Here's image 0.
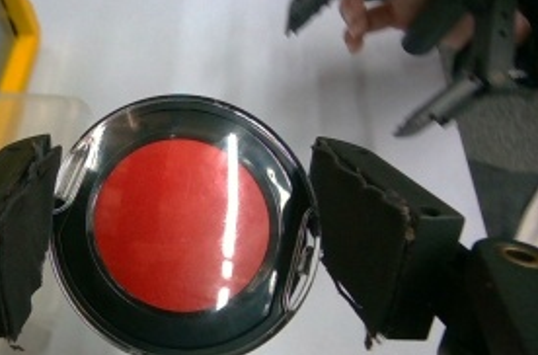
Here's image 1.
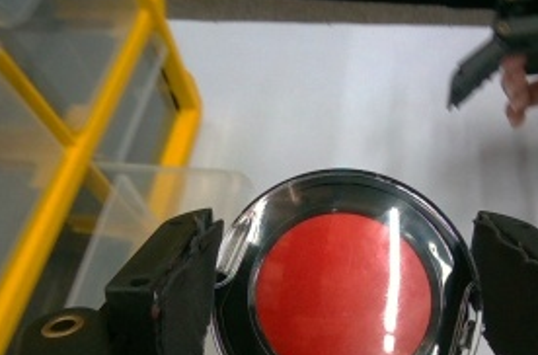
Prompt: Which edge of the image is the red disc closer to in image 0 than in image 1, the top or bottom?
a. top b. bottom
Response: a

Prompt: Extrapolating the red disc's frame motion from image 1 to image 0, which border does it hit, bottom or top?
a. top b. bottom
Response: a

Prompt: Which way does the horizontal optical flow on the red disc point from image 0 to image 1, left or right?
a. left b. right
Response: b

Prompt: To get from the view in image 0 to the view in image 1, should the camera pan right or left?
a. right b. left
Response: b

